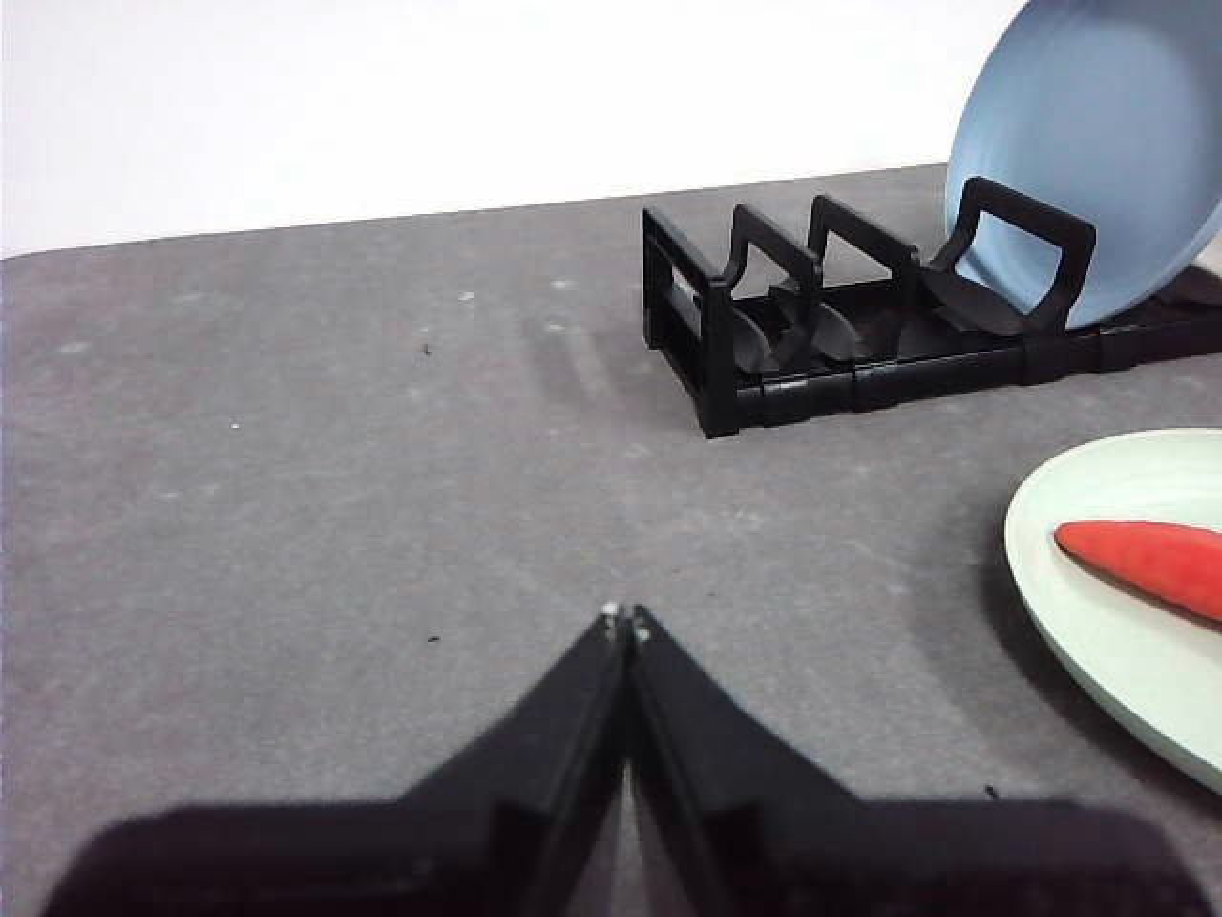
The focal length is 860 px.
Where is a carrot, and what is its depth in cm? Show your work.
Pixel: (1165, 558)
Endpoints: (1134, 586), (1155, 522)
Apparent span = sqrt((1155 - 1134)**2 + (586 - 522)**2) = 67 px
Actual span ~ 2.3 cm
Distance from the camera = focal length * actual span / apparent span = 860 * 2.3 / 67 = 29.5 cm
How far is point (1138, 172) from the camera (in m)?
0.441
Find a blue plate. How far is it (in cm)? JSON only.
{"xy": [1093, 113], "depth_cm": 47.3}
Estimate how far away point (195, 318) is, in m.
0.562
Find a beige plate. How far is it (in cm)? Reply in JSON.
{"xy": [1148, 660], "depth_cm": 28.6}
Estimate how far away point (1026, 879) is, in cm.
5.1
